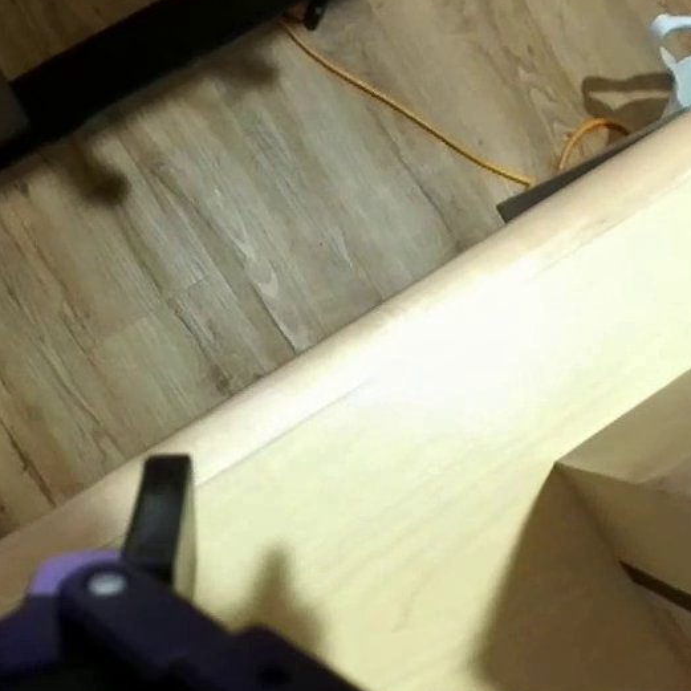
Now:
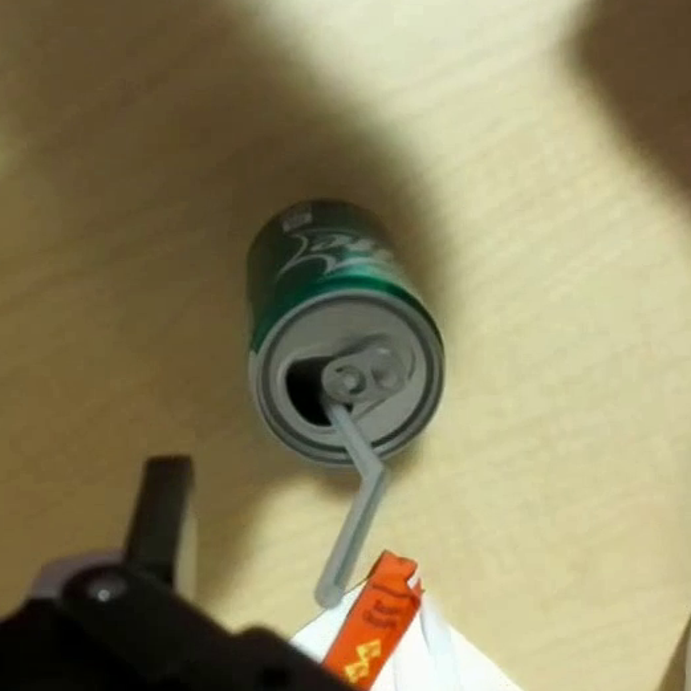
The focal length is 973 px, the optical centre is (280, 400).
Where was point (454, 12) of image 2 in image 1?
[386, 650]
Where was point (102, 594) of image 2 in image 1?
on the gripper
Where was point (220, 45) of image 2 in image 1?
hidden
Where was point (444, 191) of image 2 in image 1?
out of view
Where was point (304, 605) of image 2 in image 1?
out of view
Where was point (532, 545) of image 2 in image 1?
out of view
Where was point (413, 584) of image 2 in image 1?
out of view
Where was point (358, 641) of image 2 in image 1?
out of view
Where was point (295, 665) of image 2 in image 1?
on the gripper
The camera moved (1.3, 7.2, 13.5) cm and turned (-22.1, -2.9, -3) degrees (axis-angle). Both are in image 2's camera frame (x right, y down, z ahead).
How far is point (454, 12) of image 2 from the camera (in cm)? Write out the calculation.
Same point in image 1: (386, 650)
Lens distortion: small
With the camera's turn undone = (386, 650) rotated by (22.1, 2.9, 3) degrees = (430, 275)
Parallax in y = 275 - 12 = 263 px
Pixels from centre = 275 - 400 = -125 px
Depth = (focal length · move down - pixels from centre · move ahead) / parallax = (973 · 7.2 - (-125) · 13.5) / 263 = (7005.6 - (-1687.5)) / 263 = 8693.1 / 263 = 33.1 cm
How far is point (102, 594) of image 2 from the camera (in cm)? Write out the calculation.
Same point in image 1: it moves with the camera, so can't triangulate
Depth by eye ≈ 11.4 cm
